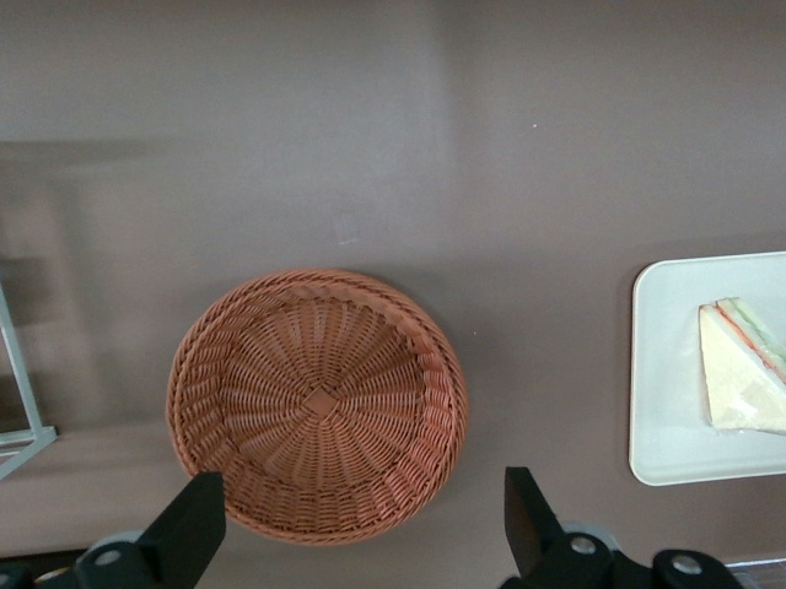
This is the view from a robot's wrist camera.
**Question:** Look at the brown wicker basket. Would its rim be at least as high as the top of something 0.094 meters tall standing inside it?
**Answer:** no

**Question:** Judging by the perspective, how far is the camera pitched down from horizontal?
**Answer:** roughly 80 deg

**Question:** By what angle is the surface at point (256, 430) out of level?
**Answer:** roughly 1 deg

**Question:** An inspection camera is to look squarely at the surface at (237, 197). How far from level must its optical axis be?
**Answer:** roughly 90 deg

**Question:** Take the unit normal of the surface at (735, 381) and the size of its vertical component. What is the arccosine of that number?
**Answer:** roughly 81 deg

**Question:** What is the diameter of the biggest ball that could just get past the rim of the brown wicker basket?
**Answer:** roughly 0.273 meters

